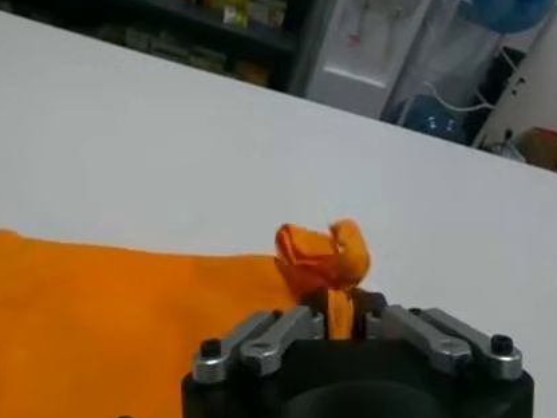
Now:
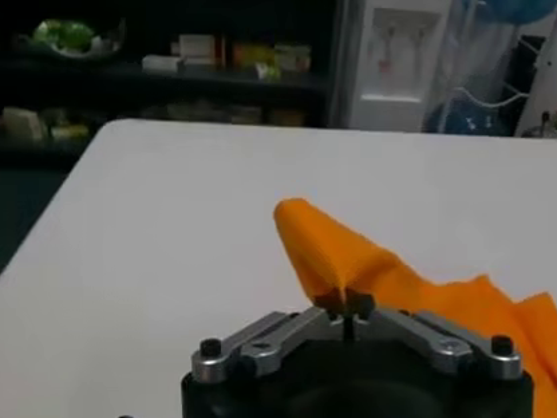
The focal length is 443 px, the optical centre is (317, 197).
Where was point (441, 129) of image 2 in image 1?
[401, 121]
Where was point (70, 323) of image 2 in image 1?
out of view
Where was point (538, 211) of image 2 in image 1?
[400, 211]
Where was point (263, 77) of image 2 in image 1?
[228, 21]
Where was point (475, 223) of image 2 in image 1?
[321, 207]
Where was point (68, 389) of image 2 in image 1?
out of view
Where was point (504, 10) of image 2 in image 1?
[489, 13]
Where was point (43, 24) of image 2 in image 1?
out of view
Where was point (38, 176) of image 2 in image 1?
out of view
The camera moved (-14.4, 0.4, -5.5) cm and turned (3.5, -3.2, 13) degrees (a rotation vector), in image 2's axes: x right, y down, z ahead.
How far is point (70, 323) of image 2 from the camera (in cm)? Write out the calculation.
Match in image 1: out of view, so can't triangulate
Depth by eye ≈ 33.7 cm
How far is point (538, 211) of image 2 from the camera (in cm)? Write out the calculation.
Match in image 1: (400, 211)
Lens distortion: small
Corrected for the turn = (400, 211) rotated by (-3.5, 3.2, -13) degrees = (430, 216)
Disparity in x = 430 - 538 = -108 px
Pixels from centre = 430 - 317 = 113 px
Depth = (focal length * move right - pixels from centre * move ahead) / disparity = (443 * (-14.4) - 113 * (-5.5)) / (-108) = (-6379.2 - (-621.5)) / (-108) = -5757.7 / (-108) = 53.3 cm
